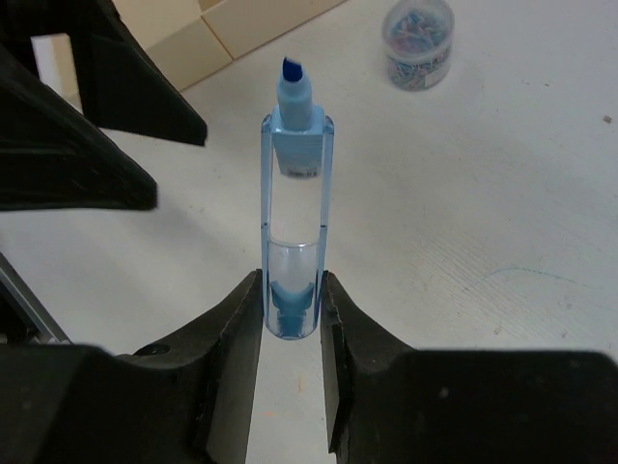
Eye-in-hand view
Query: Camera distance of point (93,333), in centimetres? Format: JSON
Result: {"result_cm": 40.6}
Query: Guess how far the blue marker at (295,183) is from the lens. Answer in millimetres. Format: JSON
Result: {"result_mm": 136}
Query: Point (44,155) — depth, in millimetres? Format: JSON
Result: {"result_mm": 145}
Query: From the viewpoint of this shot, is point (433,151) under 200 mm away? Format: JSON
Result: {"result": false}
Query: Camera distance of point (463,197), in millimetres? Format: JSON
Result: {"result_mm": 328}
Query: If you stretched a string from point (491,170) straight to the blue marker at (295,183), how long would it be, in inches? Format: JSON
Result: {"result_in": 10.0}
